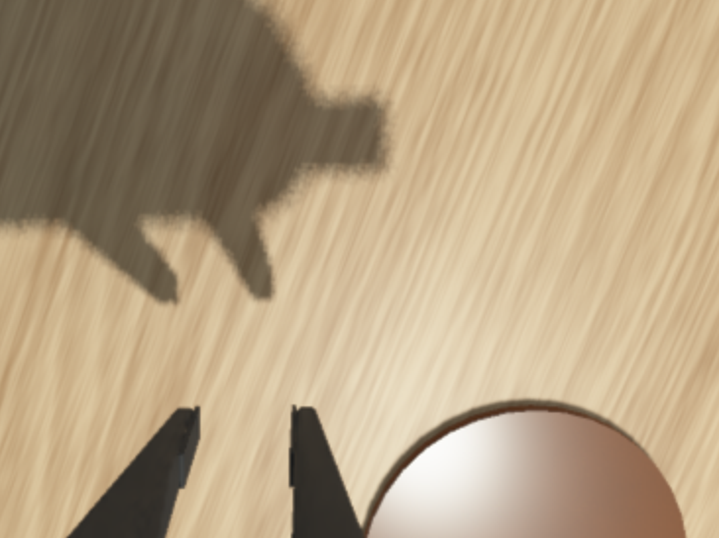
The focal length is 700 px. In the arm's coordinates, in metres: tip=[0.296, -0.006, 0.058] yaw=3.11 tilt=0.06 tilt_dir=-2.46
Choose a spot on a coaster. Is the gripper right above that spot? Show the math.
Coaster: pixel (535, 529)
Where the gripper would land: (252, 358)
Error right in the image ≈ 0.080 m
Error up in the image ≈ -0.051 m
Image right, in the arm's axes = (cos(yaw), sin(yaw)) = (cos(3.11), sin(3.11)) = (-1.000, 0.032)
Image up, in the arm's axes = (-sin(yaw), cos(yaw)) = (-0.032, -1.000)
Move = error right * image right + error up * image up = 0.080 * (-1.000, 0.032) + (-0.051) * (-0.032, -1.000) = (-0.078, 0.054) m
New position = tip + move = (0.296, -0.006) + (-0.078, 0.054) = (0.218, 0.048) m
Distance to move = sqrt((-0.078)^2 + 0.054^2) = 0.095 m
Lined up (within 0.02 m)? 0.095 >= 0.02, so no
